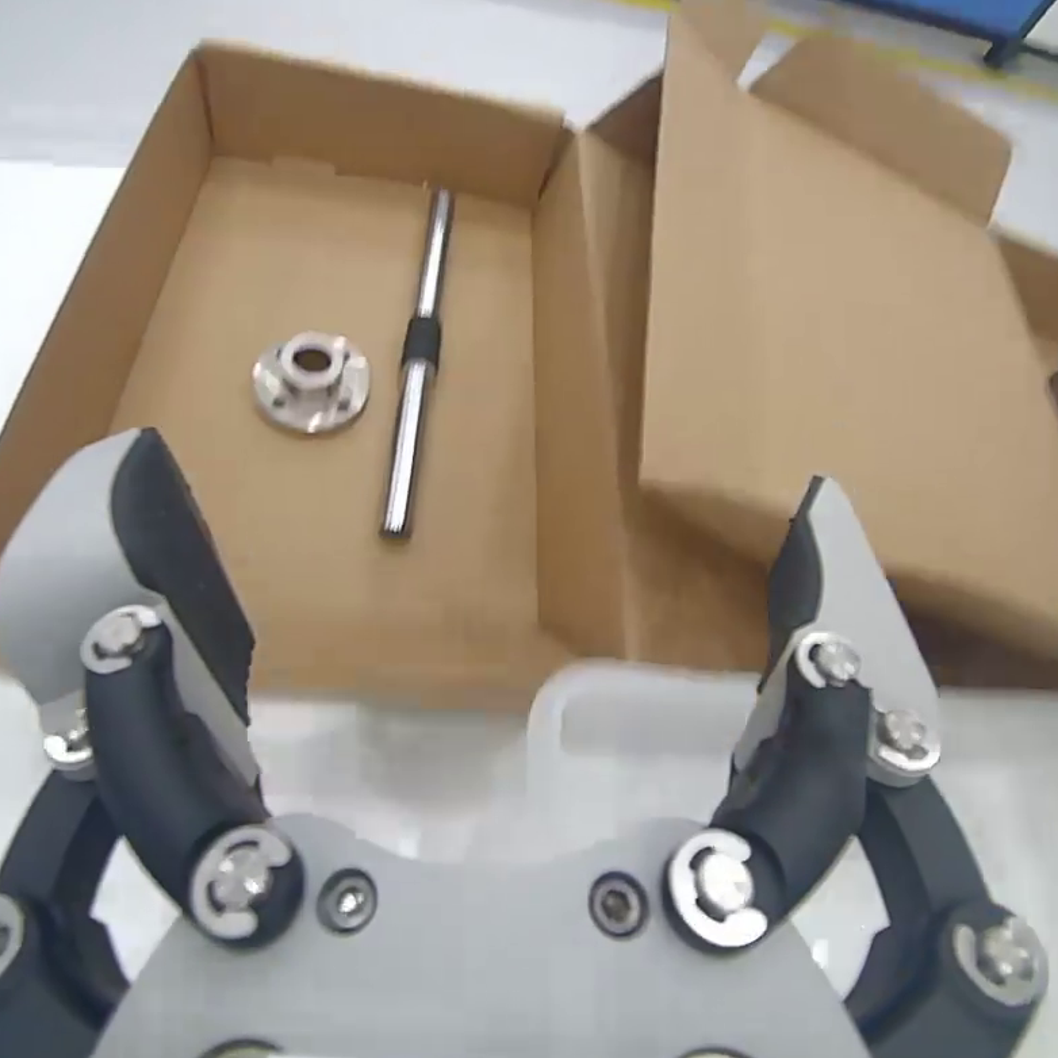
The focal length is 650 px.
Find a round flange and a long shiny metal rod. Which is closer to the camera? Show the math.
Round flange: at (310, 382), depth ≈ 30.7 cm
Long shiny metal rod: at (425, 328), depth ≈ 33.9 cm
Compare the depths: 30.7 < 33.9
Closer to the camera: round flange
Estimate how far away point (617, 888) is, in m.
0.062
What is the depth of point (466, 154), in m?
0.385
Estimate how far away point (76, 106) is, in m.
1.241
